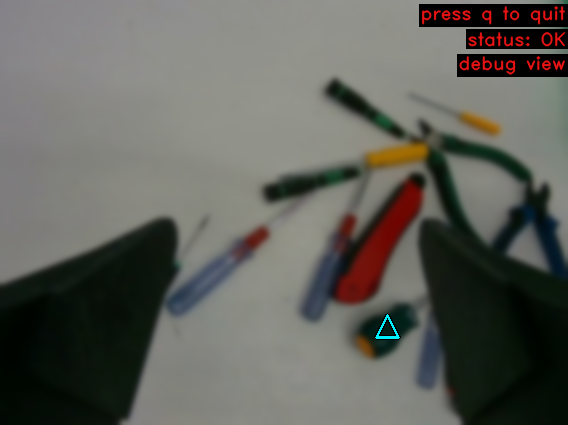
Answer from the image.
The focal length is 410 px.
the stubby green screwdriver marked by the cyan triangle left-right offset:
7.3 cm right
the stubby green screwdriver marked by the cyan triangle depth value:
35.8 cm
